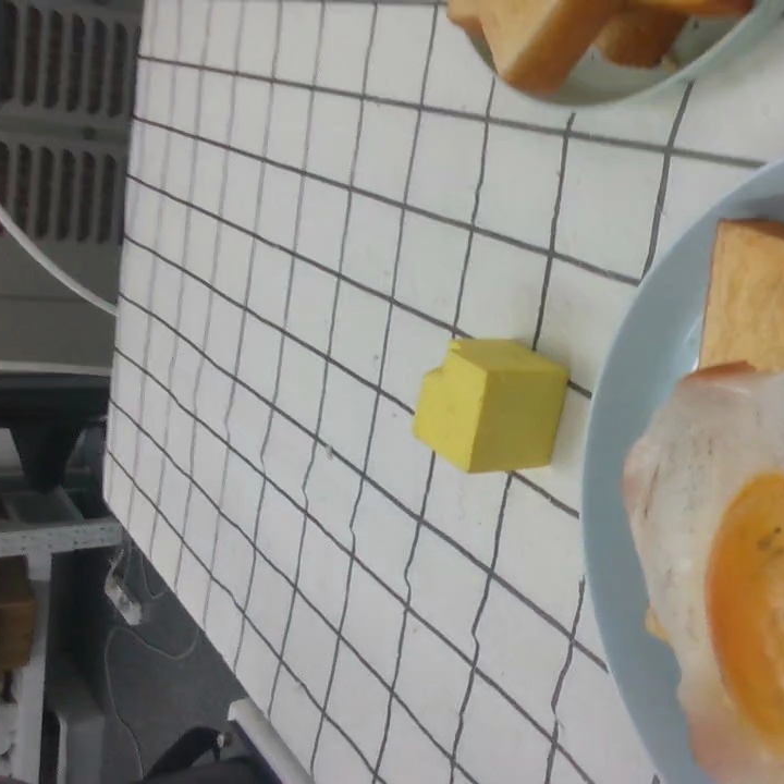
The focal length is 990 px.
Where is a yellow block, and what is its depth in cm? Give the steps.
Position in the image: (497, 388)
Edge pixels: (420, 391), (557, 421)
Span in pixels = √((557 − 420)² + (421 − 391)²) = 140 px
Real span ≈ 4.7 cm
Depth = focal length × real span ÷ span in pixels = 990 × 4.7 ÷ 140 = 33.2 cm
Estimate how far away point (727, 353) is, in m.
0.25
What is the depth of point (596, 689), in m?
0.31
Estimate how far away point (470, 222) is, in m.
0.37
